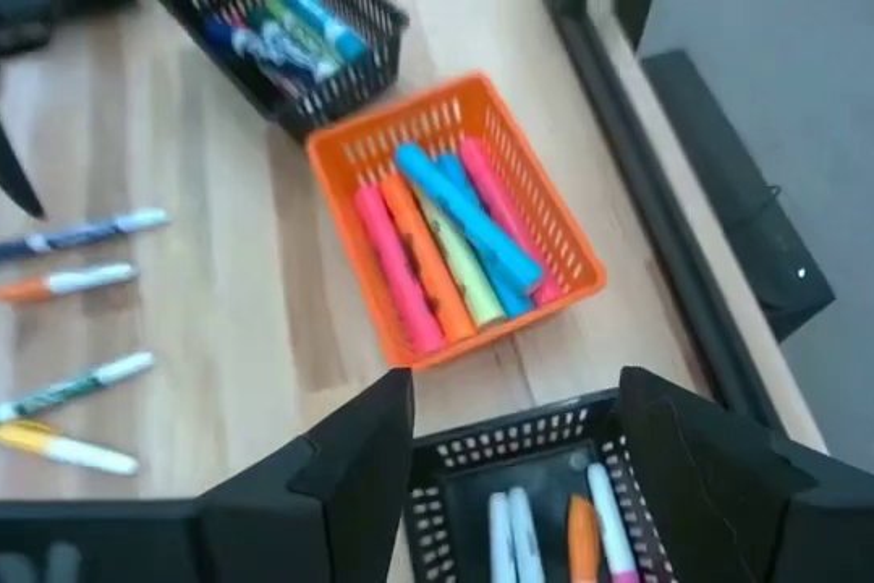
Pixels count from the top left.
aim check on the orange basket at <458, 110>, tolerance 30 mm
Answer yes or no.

No

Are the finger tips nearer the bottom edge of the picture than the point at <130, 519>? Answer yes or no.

No

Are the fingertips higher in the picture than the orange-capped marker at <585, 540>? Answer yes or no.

Yes

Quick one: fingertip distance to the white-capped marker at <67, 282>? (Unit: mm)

345

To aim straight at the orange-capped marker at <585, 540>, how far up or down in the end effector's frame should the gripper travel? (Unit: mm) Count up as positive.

-145

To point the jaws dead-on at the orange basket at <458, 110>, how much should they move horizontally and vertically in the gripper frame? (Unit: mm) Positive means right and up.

-16, 47

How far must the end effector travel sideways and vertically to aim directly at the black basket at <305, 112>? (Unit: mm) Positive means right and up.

-115, 46

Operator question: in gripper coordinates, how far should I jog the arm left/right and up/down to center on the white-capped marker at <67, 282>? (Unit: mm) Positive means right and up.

-264, -54

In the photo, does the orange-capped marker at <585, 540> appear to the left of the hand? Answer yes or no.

No

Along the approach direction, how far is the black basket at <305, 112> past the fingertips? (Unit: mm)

260

